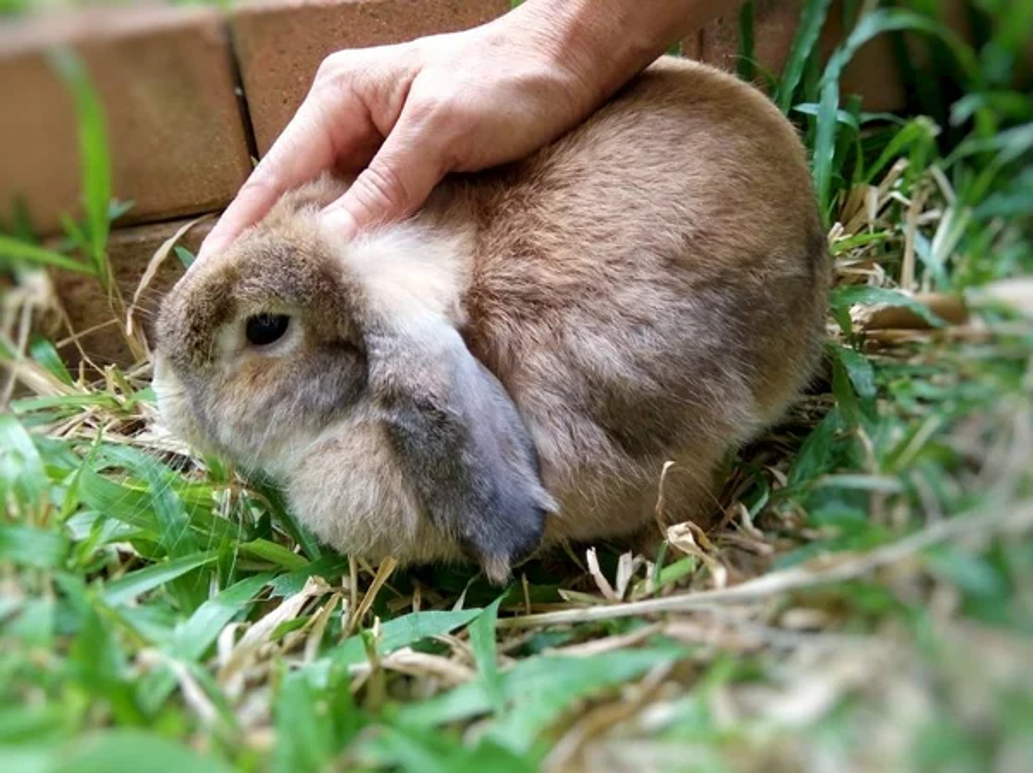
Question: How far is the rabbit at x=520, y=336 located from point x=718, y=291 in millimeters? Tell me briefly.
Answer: Best guess: 74 mm.

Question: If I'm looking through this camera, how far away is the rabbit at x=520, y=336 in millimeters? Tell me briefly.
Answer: Around 529 mm.

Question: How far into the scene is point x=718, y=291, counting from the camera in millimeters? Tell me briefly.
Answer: Maybe 518 mm.

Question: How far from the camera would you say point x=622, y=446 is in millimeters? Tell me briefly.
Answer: 524 mm.

